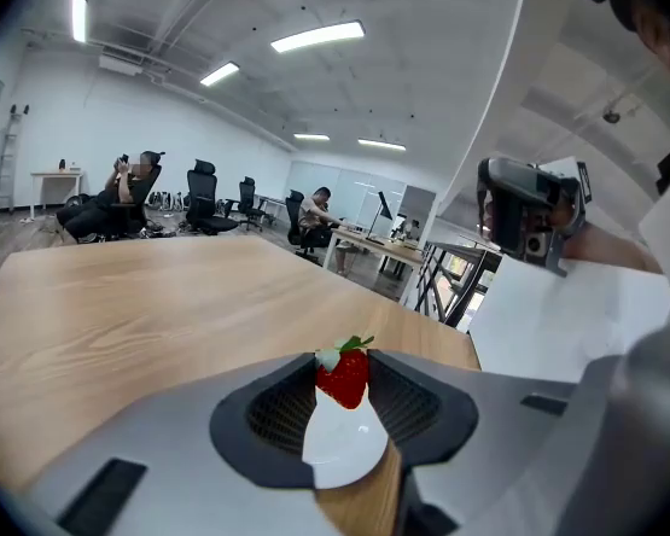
Q: Estimate the distance from the camera to the spot at <297, 178>. Use m.
A: 5.73
Q: Let me know the depth of the spot at <415, 175>. Use m.
A: 4.52
Q: Depth to the spot at <430, 209>, please. Use m.
A: 4.62
Q: Camera-to-spot at <361, 172> range (m)?
A: 5.01
Q: From the camera's point of view, which is nearer: the spot at <497, 175> or the spot at <345, 175>?
A: spot at <497, 175>
Q: Checking: how far is the spot at <208, 290> from my camera right now (m)?
A: 0.32
